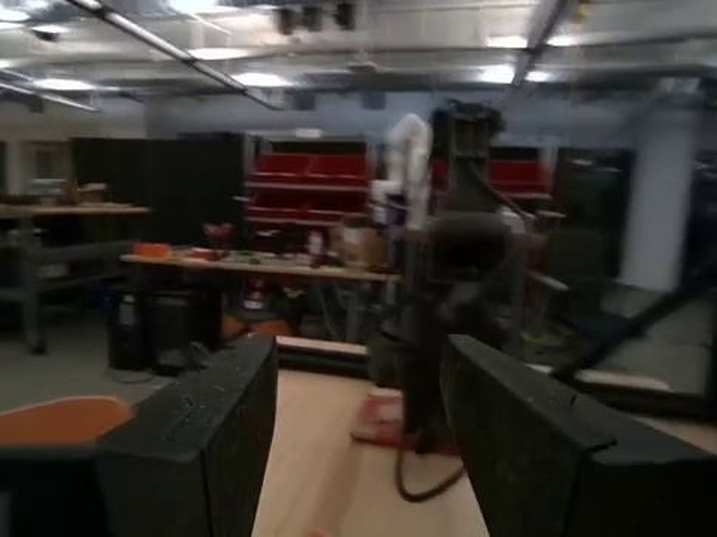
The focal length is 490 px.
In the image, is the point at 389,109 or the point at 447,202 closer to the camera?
the point at 447,202

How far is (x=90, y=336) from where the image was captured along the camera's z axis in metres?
3.995

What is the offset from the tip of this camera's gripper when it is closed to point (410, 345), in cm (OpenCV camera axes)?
(4.6, 5.2, 34.9)

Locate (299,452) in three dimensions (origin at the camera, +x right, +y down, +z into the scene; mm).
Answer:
(-68, 211, 547)

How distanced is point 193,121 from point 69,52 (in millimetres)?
1365

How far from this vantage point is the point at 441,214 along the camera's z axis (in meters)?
0.494

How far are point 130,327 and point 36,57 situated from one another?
3.349m

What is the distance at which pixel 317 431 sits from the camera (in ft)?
1.974

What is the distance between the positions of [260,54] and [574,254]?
3.498 meters

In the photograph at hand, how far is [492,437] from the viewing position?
8.3 cm

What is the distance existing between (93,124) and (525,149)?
4.468 m

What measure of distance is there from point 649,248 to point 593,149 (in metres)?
1.036

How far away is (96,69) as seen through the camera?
483.8 centimetres

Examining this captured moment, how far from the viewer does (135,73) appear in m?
4.973

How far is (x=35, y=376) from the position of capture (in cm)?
303.1

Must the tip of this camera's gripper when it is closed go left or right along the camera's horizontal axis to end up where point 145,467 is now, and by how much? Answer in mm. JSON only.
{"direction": "left", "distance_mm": 22}

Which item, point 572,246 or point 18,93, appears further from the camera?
point 18,93

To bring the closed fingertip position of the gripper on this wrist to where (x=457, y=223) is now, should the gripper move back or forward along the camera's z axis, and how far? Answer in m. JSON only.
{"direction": "forward", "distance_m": 0.367}

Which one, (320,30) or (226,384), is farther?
(320,30)

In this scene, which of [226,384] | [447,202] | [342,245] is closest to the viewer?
[226,384]

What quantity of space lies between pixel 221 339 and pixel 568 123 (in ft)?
12.219

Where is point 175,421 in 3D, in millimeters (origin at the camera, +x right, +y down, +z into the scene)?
(-25, 21, 63)

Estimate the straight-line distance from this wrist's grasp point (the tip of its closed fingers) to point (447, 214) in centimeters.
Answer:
39.8

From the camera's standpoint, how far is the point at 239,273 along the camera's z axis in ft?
10.533

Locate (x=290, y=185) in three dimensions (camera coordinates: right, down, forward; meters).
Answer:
(-0.582, -0.702, 4.081)

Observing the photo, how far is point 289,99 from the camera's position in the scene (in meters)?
5.220

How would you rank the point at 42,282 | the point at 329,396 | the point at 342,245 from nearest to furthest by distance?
the point at 329,396
the point at 342,245
the point at 42,282
